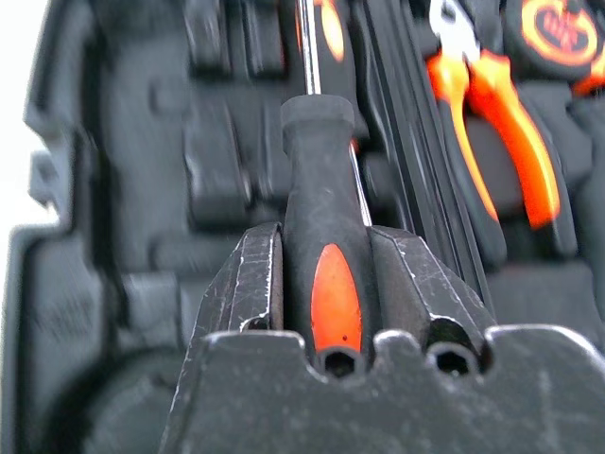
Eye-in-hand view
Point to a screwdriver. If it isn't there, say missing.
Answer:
[322, 235]
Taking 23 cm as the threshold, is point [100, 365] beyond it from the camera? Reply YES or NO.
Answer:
NO
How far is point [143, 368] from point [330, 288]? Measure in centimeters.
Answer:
7.0 cm
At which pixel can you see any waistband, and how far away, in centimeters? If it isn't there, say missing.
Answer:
missing
